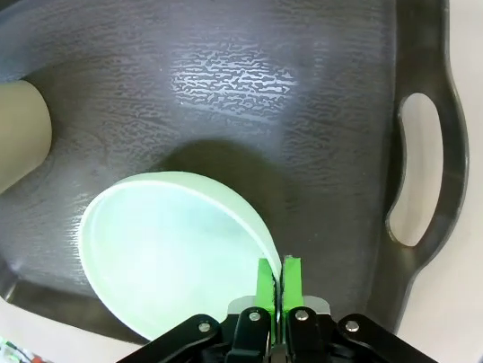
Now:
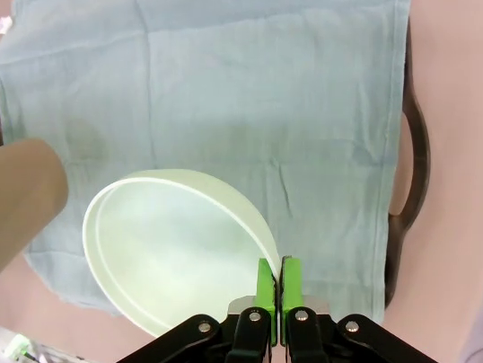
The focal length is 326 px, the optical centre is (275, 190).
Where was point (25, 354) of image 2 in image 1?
[7, 343]
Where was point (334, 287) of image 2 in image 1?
hidden
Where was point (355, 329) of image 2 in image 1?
on the gripper
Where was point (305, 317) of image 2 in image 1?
on the gripper
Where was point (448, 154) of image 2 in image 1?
out of view
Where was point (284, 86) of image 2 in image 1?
[249, 55]
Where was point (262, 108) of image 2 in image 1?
[217, 88]
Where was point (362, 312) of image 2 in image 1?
hidden
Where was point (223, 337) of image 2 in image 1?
on the gripper
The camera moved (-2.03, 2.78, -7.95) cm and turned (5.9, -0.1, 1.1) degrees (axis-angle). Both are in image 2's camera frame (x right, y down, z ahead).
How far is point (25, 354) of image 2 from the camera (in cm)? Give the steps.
Same point in image 1: (7, 343)
Lens distortion: too large to triangulate
Depth ≈ 59.9 cm
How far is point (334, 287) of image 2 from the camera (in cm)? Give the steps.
Same point in image 1: hidden, so can't triangulate
Depth ≈ 28.4 cm
